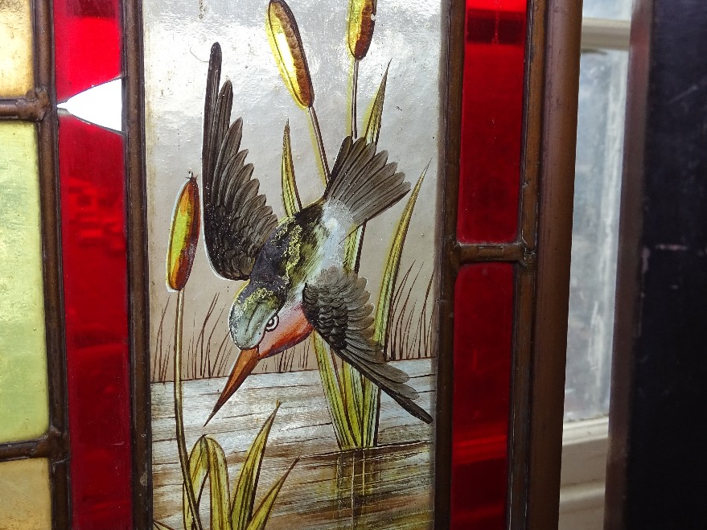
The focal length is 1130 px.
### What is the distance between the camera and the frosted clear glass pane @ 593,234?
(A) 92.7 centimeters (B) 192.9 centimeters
(A)

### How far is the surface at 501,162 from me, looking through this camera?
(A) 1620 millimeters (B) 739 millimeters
(B)

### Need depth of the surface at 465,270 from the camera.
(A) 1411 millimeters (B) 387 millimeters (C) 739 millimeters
(C)

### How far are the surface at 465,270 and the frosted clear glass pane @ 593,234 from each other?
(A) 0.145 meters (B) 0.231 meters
(B)

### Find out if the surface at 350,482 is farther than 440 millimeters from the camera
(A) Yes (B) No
(A)

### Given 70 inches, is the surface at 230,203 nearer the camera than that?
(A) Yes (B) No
(A)

